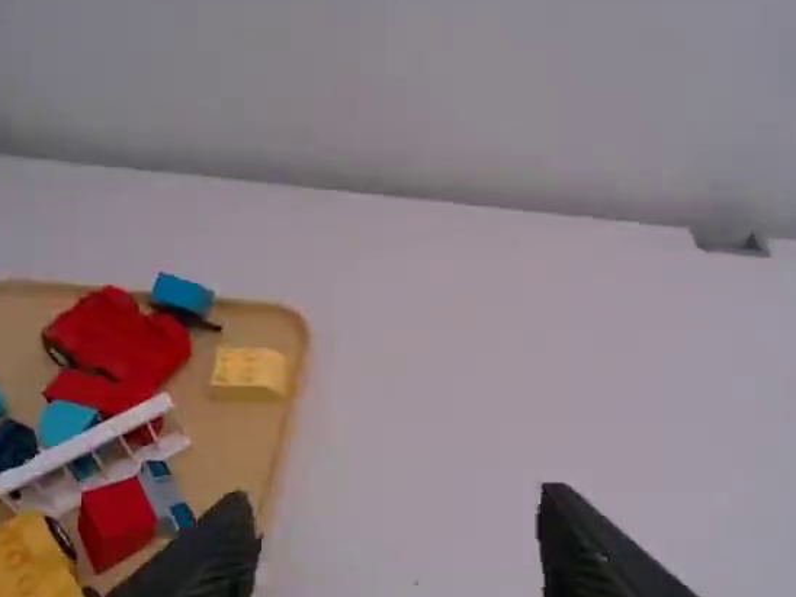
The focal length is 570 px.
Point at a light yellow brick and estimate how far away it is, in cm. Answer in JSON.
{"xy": [250, 372], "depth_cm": 37.6}
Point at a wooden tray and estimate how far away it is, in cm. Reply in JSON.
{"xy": [285, 395], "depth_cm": 38.5}
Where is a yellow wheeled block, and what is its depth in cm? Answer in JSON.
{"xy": [10, 587], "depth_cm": 27.6}
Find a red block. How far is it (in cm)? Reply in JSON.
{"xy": [116, 522], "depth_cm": 29.8}
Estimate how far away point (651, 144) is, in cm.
50.6
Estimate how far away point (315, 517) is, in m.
0.334
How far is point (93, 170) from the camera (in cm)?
55.9
